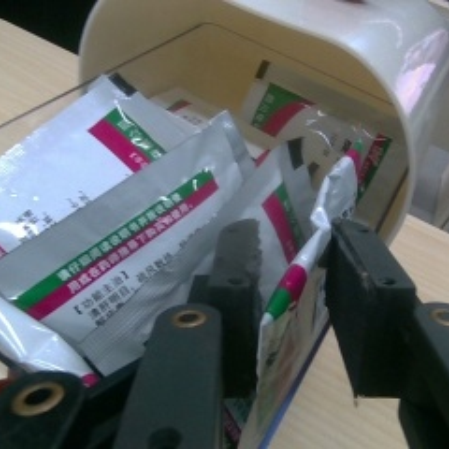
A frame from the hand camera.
Considering only the image's vertical axis, to reach the packet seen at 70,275, which way does the packet-filled container seen at 367,49 need to move?
Answer: down
Toward the packet-filled container seen at 367,49: must the packet shift left or right in the frame?
Answer: right
Is the gripper opening of 0.01 m too narrow to fit around the packet? (yes/no)
Answer: yes
